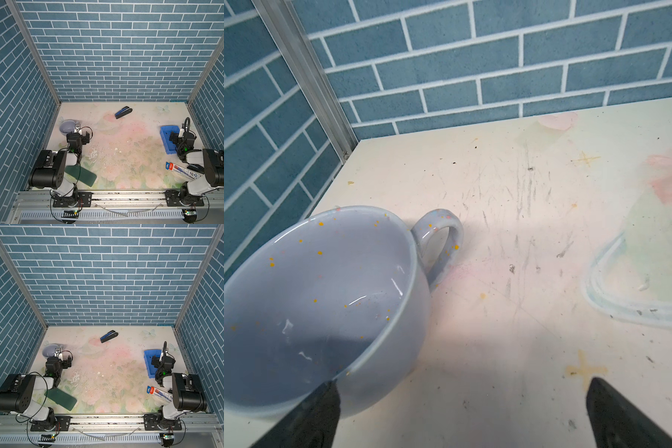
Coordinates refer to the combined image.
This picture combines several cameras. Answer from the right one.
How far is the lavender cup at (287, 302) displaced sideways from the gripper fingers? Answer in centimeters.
10.9 cm to the left.
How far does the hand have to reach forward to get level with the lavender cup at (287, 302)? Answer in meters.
Approx. 0.064 m.
